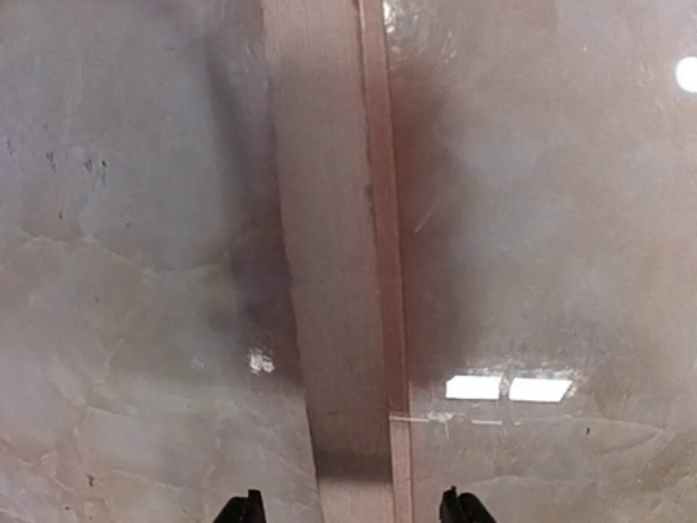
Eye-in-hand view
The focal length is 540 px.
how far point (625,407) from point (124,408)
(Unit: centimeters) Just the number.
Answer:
12.6
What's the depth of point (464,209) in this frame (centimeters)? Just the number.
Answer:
10.8
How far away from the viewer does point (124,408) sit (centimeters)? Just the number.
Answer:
12.6
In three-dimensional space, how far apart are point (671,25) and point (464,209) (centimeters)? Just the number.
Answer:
6.2
